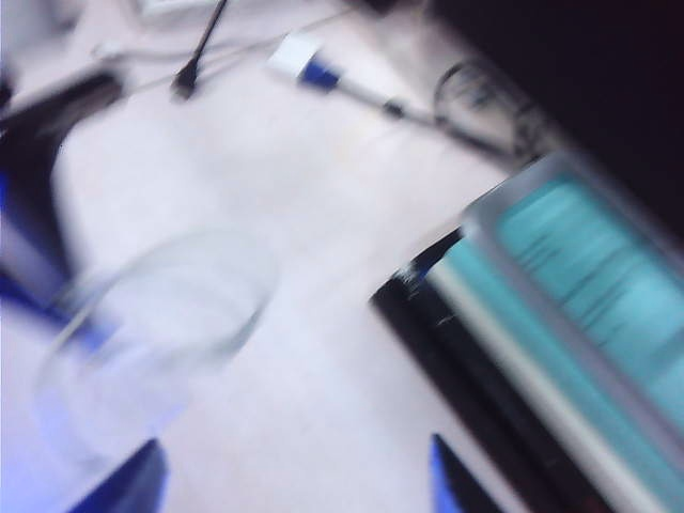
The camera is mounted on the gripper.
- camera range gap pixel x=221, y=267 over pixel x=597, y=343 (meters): 0.084
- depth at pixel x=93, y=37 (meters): 0.535
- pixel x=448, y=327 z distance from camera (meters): 0.397
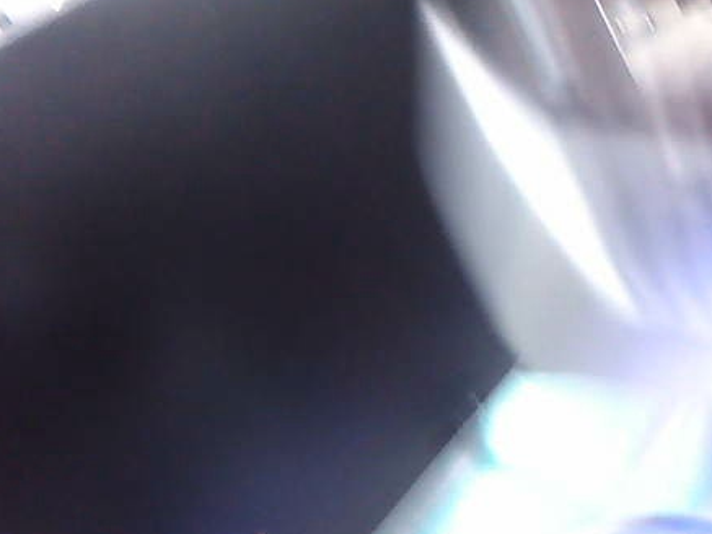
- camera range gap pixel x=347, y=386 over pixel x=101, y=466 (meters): 0.070
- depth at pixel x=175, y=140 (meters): 0.351
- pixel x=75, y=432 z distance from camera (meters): 0.318
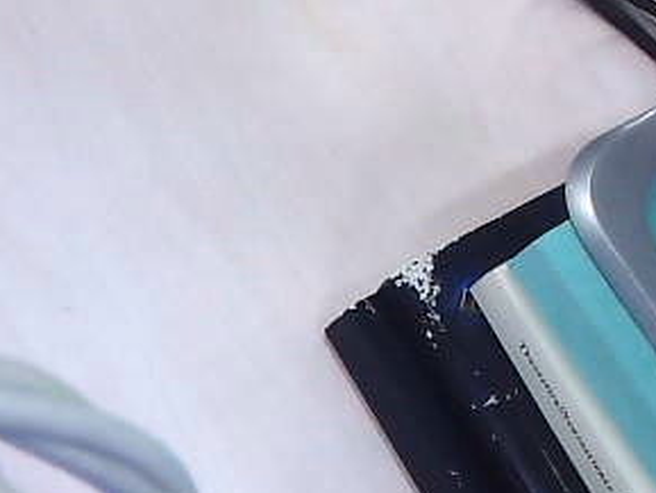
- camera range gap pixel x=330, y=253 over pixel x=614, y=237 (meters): 0.088
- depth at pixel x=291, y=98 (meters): 0.450
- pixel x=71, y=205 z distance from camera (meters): 0.399
